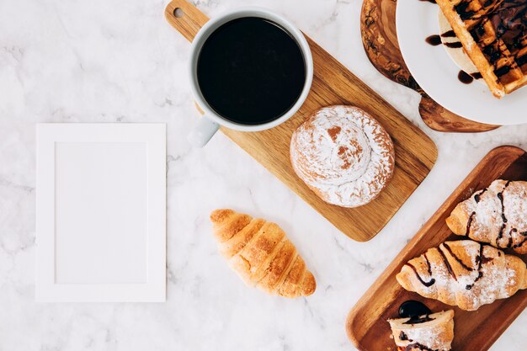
Which is at less depth: the white picture frame or the black coffee in mug at (251, 71)? The black coffee in mug
Which is at less depth: the white ceramic mug at (210, 114) or point (210, 205)? The white ceramic mug at (210, 114)
Which is at less depth: point (252, 119) or point (256, 194)? Point (252, 119)
Quick check: how far is the black coffee in mug at (251, 71) from the white picture frame at (101, 212)? 8.6 inches
What's the range from the camera to point (367, 21)? 24.4 inches
